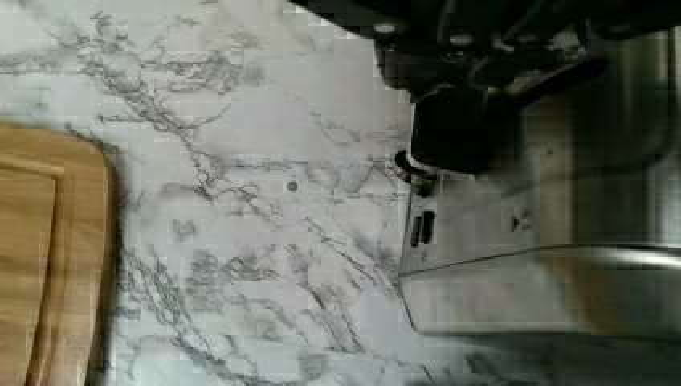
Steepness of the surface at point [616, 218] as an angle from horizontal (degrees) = 50
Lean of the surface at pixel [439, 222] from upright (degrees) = 3
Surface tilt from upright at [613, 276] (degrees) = 31
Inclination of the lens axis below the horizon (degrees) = 74
